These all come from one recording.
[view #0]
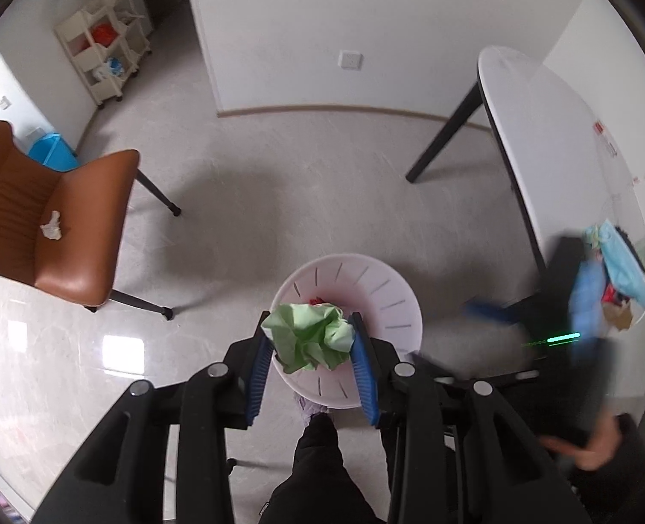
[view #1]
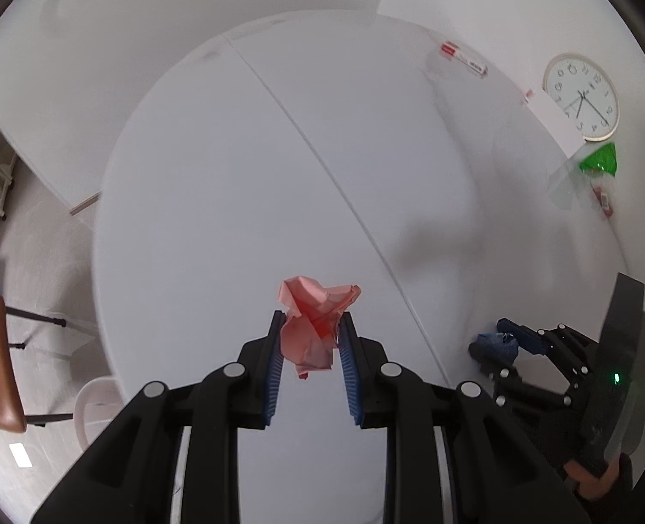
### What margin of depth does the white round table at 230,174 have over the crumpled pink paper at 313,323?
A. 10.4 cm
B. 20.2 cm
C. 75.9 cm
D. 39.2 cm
A

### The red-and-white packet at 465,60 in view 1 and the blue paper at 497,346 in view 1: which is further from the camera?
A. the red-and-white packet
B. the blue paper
A

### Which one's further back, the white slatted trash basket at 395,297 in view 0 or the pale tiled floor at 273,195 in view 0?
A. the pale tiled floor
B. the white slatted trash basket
A

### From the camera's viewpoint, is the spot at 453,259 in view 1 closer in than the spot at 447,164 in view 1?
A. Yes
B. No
A

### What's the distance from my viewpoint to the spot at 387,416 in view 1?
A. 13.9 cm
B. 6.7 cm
B

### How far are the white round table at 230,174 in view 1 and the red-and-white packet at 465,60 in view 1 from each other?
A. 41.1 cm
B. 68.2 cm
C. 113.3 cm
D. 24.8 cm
B

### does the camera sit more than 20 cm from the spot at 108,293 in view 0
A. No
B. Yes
B

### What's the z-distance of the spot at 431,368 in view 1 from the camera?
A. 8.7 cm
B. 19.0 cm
B

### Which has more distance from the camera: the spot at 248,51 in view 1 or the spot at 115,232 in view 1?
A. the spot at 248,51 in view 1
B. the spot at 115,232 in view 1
A

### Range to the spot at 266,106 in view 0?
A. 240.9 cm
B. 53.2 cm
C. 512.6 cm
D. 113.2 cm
D

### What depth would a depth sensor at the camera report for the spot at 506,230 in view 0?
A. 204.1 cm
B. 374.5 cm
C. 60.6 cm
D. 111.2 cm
D

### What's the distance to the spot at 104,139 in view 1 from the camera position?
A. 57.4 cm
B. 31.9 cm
A

